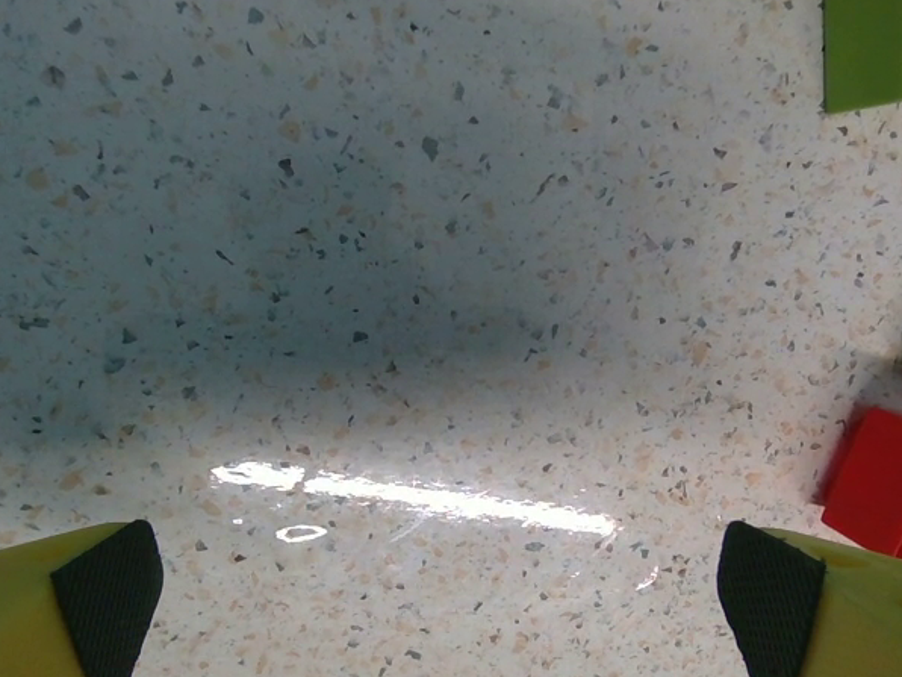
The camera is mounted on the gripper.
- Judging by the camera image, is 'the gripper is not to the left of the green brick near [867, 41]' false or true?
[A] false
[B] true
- A
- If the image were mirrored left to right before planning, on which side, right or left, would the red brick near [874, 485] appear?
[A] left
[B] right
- A
